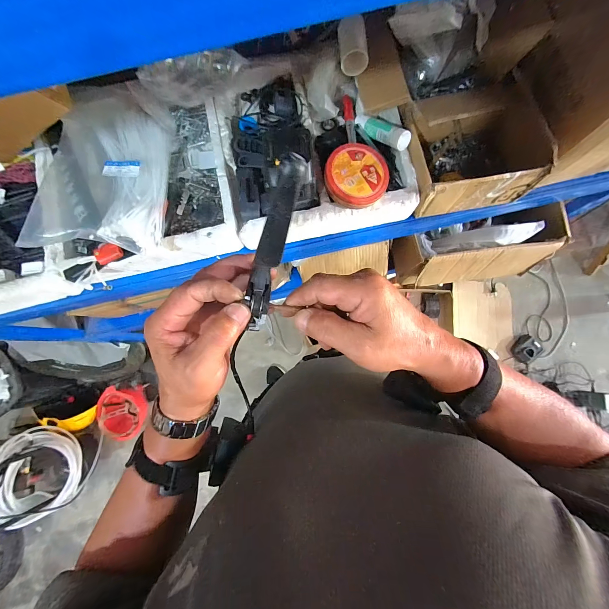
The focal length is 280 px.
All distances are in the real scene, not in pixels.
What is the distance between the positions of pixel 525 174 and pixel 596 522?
44.7 centimetres

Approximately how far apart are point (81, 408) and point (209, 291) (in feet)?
4.910

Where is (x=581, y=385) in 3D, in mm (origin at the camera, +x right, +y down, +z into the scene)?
(1202, 350, 1203)

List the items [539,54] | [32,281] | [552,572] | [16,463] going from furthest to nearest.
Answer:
[16,463] → [32,281] → [539,54] → [552,572]

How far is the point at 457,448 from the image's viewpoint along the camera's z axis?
0.211m

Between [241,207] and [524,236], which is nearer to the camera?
[241,207]

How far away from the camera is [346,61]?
45.4 cm

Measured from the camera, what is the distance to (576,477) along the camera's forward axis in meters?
0.226

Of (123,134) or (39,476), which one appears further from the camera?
(39,476)

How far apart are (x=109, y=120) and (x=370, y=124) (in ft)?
1.535

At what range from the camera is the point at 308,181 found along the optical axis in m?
0.413

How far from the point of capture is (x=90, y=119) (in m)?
0.493

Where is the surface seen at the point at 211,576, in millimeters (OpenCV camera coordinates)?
(-55, 159, 163)

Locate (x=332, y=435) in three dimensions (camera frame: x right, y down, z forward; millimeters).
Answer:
(24, 114, 242)

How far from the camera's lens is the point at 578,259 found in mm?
1305

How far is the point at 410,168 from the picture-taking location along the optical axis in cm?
46.6

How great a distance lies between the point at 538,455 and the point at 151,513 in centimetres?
35.2

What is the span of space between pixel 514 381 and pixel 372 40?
563 mm

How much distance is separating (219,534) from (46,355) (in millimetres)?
1184

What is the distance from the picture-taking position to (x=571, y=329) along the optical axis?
1.264 metres

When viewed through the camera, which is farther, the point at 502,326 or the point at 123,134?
the point at 502,326

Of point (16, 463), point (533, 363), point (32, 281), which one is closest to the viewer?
point (32, 281)

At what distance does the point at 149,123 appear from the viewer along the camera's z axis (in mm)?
511
